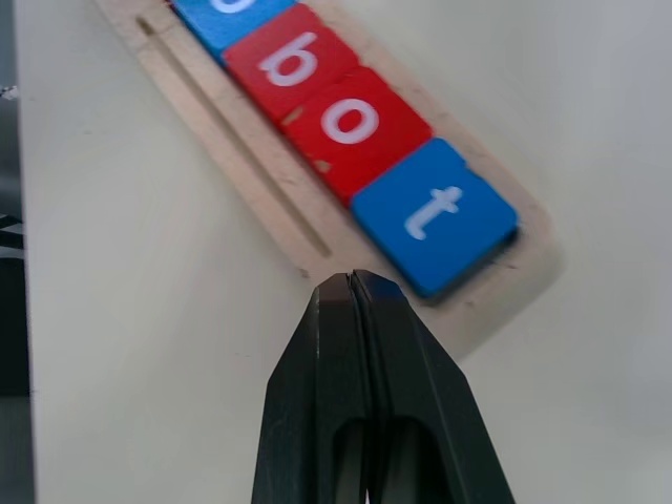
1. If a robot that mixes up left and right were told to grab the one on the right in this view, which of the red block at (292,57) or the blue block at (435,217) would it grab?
The red block
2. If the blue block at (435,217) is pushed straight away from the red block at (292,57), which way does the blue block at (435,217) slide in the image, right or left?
Right
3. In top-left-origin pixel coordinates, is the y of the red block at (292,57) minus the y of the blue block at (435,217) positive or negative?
Negative
